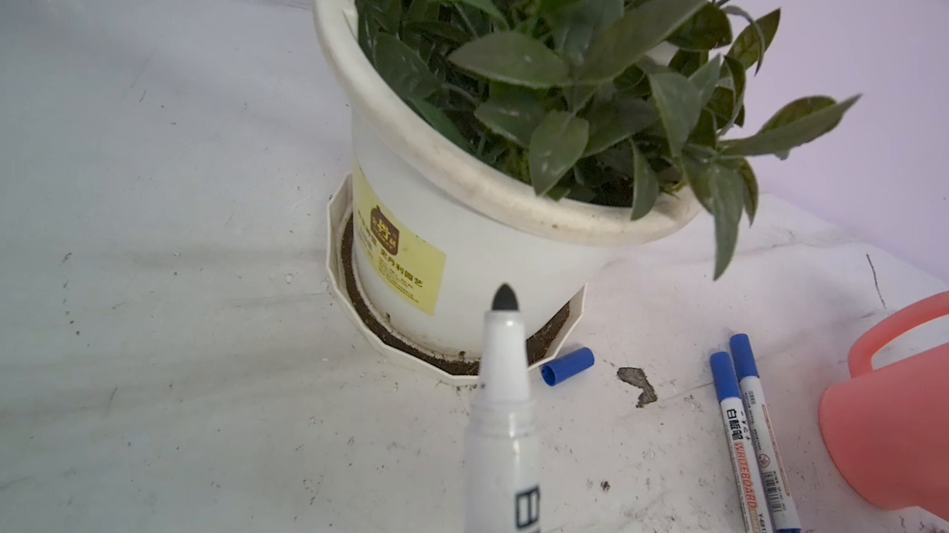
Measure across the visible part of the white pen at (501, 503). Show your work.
True size ≈ 1.2 cm
Opposite edges: (466, 503), (539, 503)
Size in the image = 539 − 466 = 73 px
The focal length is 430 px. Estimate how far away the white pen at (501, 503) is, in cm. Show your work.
Distance from the camera = focal length × true size ÷ size in the image = 430 × 1.2 ÷ 73 = 7.1 cm
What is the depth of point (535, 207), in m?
0.126
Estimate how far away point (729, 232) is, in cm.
10.3
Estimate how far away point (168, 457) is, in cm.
18.9
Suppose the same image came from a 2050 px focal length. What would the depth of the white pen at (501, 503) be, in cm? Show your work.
Distance from the camera = focal length × true size ÷ size in the image = 2050 × 1.2 ÷ 73 = 33.7 cm
